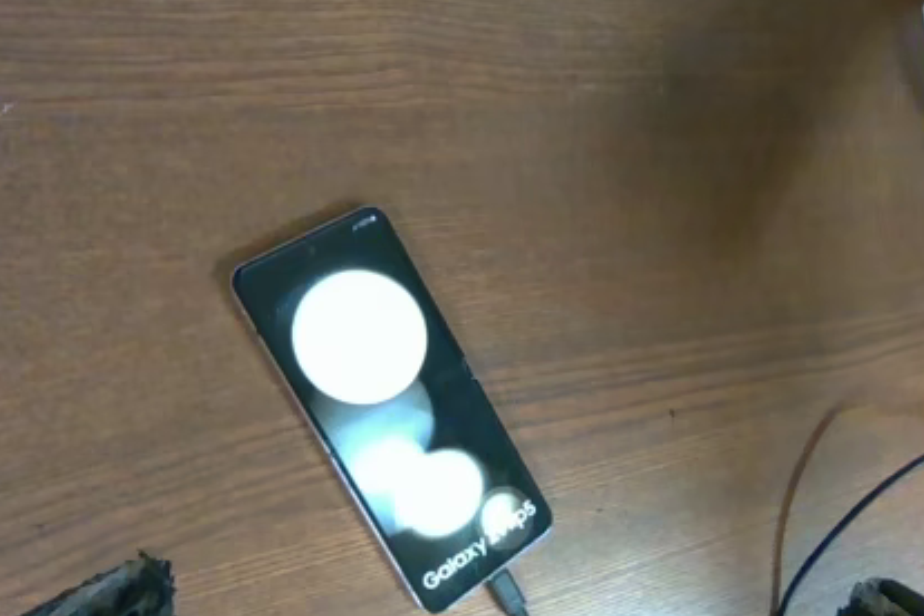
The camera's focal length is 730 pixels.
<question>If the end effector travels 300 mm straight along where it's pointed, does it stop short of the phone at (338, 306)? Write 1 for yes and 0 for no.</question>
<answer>0</answer>
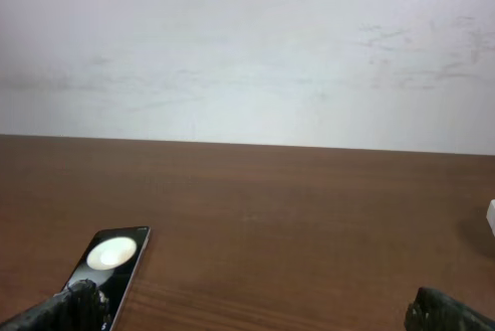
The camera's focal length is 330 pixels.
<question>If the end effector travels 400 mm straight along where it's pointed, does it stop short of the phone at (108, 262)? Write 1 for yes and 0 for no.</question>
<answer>0</answer>
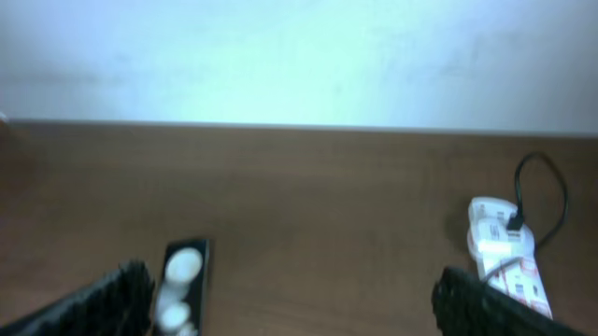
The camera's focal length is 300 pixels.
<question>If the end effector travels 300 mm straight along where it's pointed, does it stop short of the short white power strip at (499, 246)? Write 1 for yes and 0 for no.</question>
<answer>0</answer>
